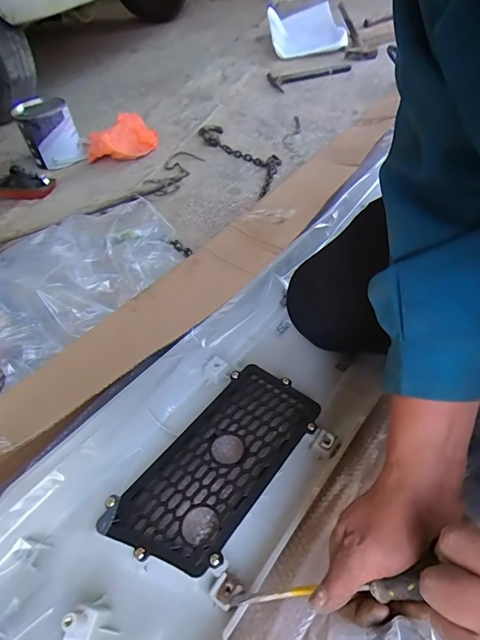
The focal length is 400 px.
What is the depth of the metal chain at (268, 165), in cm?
111.1
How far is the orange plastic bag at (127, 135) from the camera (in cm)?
117.2
